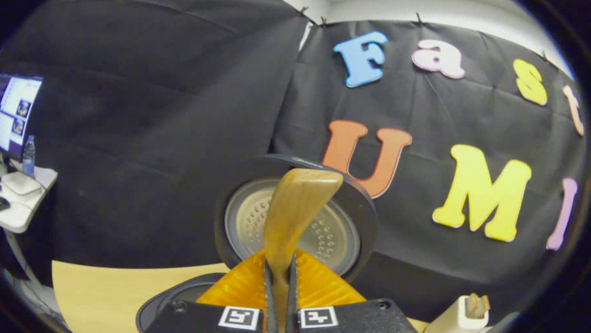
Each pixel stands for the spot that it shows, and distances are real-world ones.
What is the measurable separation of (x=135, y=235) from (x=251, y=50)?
99.0 centimetres

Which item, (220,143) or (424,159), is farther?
(220,143)

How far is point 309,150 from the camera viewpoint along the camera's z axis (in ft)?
2.643

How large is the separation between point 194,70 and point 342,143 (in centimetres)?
63.7

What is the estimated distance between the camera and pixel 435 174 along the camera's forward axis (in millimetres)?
558

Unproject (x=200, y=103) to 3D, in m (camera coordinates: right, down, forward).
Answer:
(-0.345, -0.267, 0.680)

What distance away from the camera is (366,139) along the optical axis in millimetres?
712

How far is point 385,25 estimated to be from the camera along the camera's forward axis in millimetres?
734

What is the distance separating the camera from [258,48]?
768 millimetres

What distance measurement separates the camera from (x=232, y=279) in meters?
0.094

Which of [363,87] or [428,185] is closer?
[428,185]

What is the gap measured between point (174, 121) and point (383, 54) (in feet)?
2.946

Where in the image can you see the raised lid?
[338, 238]

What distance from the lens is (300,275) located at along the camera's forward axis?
0.339ft

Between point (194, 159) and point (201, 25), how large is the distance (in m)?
0.642

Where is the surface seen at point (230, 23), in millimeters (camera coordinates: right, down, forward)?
(-260, -707, 670)

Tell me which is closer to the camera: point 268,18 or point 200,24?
point 200,24

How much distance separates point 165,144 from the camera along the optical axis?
0.634 m
